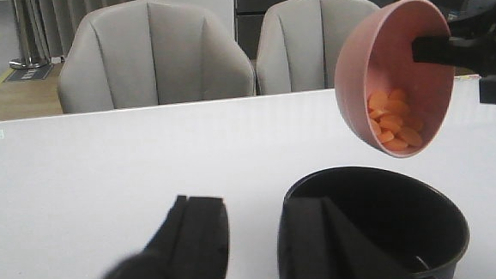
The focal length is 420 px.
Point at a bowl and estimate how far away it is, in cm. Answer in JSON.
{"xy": [383, 66], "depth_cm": 40.5}
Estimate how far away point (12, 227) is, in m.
0.529
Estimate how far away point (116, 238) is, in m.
0.509
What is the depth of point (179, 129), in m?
0.782
